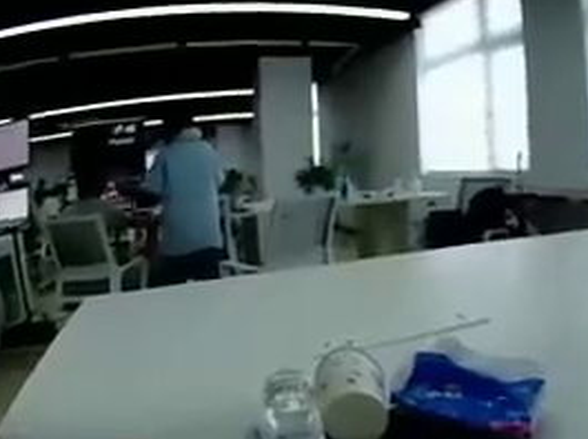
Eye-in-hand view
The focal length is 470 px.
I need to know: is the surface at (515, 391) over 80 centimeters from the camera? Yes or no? No
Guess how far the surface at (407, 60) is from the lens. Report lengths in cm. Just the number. 503.3
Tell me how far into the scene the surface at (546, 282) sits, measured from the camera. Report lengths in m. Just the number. 0.858
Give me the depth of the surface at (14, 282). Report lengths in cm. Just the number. 328.3
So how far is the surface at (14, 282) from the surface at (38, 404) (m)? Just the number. 3.375
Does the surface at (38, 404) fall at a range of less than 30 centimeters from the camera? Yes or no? No
